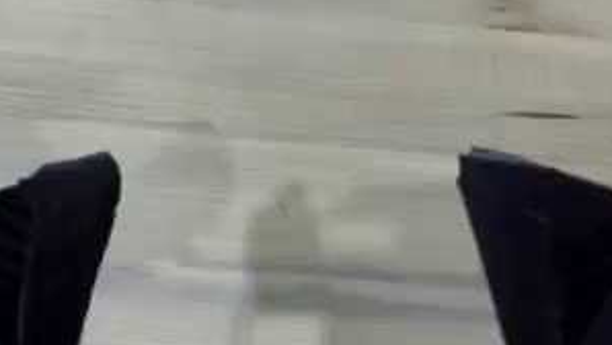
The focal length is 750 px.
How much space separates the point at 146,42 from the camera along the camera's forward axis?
1.688 feet

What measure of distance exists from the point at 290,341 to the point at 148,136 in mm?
167

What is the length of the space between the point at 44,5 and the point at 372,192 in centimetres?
26.3

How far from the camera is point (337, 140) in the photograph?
1.683 ft

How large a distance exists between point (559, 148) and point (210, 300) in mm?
257

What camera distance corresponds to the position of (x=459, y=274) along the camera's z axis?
509 mm

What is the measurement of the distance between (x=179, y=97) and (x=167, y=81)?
0.047 feet

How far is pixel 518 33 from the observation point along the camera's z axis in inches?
20.47

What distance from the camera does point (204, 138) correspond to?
0.511 meters

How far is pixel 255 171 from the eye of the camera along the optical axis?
1.675ft

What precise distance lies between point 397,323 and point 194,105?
200 millimetres

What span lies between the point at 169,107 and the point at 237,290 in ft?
0.433

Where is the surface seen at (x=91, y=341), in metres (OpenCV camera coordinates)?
(-0.142, 0.112, 0.502)

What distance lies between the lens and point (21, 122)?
1.671 feet

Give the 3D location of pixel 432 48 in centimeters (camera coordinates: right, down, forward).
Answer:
(8.7, -8.6, 51.8)

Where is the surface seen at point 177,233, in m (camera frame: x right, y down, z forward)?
(-0.087, 0.040, 0.507)

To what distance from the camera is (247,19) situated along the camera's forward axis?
51.7 cm

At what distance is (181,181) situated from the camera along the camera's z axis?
50.9 centimetres
